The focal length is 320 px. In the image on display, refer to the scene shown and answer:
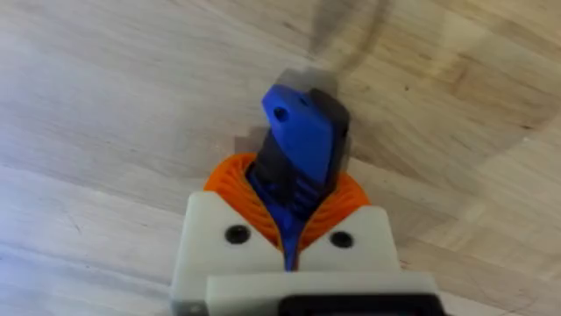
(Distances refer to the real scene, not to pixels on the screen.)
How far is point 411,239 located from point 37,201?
10.92 inches

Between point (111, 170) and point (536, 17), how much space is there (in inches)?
10.29

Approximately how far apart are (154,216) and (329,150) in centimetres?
14.3

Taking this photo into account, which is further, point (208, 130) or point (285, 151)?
point (208, 130)

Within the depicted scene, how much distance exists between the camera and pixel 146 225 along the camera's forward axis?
24.1 centimetres

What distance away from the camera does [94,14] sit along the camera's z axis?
0.539 ft

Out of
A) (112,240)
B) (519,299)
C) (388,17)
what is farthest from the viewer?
(519,299)

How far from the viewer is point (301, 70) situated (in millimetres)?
177

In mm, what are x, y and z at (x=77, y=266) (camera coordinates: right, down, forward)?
(-173, 95, 268)

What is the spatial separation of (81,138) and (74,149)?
0.011m

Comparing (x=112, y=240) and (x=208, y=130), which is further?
(x=112, y=240)

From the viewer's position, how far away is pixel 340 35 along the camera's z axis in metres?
0.167

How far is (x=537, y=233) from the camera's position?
237 mm

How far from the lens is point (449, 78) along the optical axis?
0.583 feet

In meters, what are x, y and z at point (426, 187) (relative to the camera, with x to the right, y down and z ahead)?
(0.097, 0.023, 0.217)

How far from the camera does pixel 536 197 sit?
0.220 metres

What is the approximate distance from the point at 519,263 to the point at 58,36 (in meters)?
0.352

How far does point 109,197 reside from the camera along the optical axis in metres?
0.228

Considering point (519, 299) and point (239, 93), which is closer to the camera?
point (239, 93)

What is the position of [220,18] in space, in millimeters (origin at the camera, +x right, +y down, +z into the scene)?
(-33, -69, 164)

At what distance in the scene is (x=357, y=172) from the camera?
0.212 m

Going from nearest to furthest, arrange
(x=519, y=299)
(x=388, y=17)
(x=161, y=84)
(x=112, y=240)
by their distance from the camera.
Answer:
(x=388, y=17) → (x=161, y=84) → (x=112, y=240) → (x=519, y=299)
